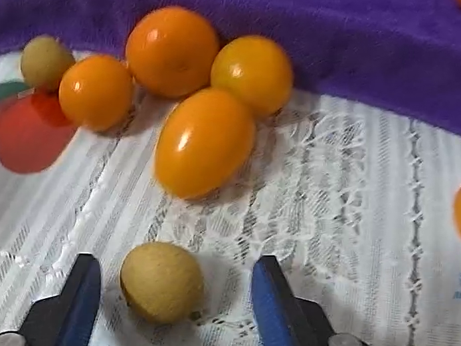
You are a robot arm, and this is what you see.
Width-wise, the large orange seen at (173,45) comes in at 1.4 in.
Out of the large orange seen at (173,45) and the yellow-brown round fruit seen at (162,283), closest to the camera is the yellow-brown round fruit.
The large orange seen at (173,45) and the yellow-brown round fruit seen at (162,283) sit about 3.7 in from each other.
